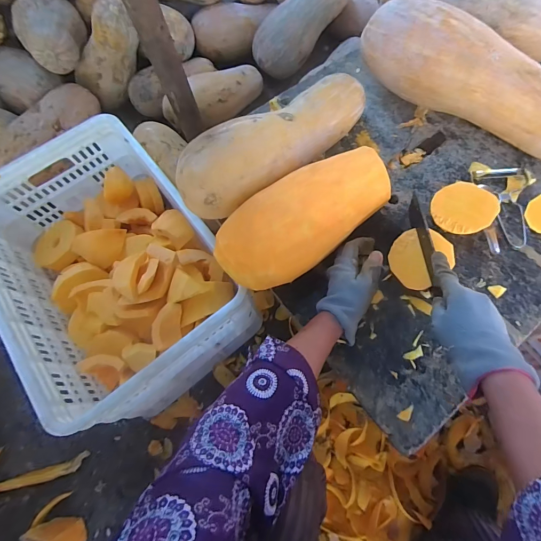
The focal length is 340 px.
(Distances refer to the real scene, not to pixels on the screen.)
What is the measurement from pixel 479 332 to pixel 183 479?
0.993 feet

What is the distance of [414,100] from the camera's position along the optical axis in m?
0.564

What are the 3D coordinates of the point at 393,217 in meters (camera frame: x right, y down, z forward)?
(0.209, -0.091, 0.544)

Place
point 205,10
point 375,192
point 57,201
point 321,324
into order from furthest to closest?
point 205,10 > point 57,201 > point 375,192 > point 321,324

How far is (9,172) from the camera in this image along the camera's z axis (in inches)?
30.42

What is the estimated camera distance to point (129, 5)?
1.790 feet

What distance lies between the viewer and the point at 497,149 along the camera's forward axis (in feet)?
1.855

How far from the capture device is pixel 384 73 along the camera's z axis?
54.9 cm

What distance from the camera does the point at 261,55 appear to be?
972 millimetres

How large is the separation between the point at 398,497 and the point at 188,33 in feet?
4.199

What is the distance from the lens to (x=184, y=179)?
19.09 inches

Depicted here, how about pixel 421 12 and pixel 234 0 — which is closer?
pixel 421 12

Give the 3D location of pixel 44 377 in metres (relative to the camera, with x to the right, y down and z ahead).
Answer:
(-0.367, 0.169, 0.601)

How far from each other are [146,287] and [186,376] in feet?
0.669

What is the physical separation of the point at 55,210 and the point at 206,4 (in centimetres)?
75.2

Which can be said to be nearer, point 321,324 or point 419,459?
point 321,324

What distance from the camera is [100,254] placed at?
800 millimetres

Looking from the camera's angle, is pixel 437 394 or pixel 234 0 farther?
pixel 234 0

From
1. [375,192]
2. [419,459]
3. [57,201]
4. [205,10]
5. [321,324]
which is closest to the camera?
[321,324]

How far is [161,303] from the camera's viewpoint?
701 millimetres

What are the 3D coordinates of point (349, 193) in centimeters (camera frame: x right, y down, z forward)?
(11.0, -10.7, 44.3)

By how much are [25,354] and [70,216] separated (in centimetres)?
42.4

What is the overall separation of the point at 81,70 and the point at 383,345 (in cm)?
118.2
